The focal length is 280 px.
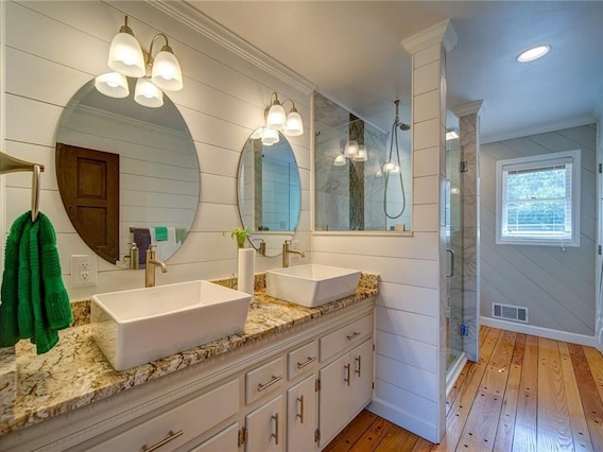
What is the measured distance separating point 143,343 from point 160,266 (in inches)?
18.7

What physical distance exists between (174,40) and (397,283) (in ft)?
6.26

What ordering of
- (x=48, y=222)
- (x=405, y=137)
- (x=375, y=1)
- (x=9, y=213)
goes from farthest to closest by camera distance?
1. (x=405, y=137)
2. (x=375, y=1)
3. (x=9, y=213)
4. (x=48, y=222)

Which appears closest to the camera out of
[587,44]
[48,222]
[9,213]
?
[48,222]

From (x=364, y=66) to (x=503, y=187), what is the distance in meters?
2.67

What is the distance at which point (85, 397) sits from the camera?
0.71 metres

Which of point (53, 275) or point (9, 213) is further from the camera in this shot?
point (9, 213)

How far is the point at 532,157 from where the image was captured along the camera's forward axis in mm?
3311

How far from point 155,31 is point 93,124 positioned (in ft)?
1.97

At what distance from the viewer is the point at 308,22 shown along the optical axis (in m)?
1.57

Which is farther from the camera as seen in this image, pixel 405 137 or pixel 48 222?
pixel 405 137

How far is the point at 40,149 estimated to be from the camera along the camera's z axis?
1094mm

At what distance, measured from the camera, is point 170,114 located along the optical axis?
1452 mm

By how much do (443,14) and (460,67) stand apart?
0.64 m

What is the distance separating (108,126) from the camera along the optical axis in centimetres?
127

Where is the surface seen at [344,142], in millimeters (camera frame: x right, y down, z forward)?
(401, -777, 2602)

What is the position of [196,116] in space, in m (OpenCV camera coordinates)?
(-0.59, -0.62, 1.56)

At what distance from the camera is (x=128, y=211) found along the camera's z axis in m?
1.32

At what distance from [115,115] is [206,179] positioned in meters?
0.51

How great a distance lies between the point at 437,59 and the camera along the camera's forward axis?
5.38 feet

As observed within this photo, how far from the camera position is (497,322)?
3.51 meters

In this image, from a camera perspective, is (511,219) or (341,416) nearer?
(341,416)

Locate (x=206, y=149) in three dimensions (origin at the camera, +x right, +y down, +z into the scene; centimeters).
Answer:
(-55, -44, 160)
